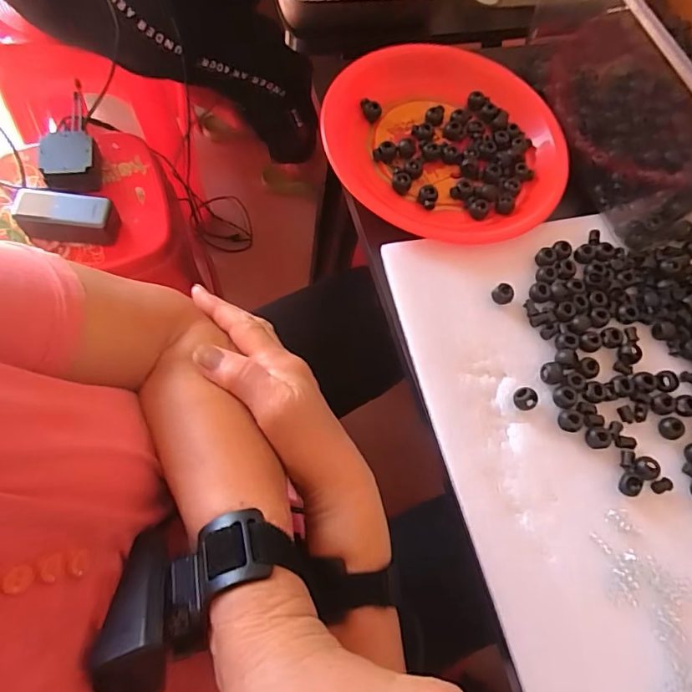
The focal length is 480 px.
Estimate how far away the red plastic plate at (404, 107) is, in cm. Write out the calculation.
Endpoints: (321, 140), (566, 141)
Actual size ≈ 23.0 cm
Apparent size = √((566 - 321)² + (141 - 140)²) = 245 px
Distance from the camera = focal length · actual size / apparent size = 480 · 23.0 / 245 = 45.1 cm
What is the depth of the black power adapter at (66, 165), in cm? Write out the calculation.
Endpoints: (38, 161), (100, 161)
Actual size ≈ 9.6 cm
Apparent size = 100 - 38 = 62 px
Distance from the camera = focal length · actual size / apparent size = 480 · 9.6 / 62 = 74.3 cm
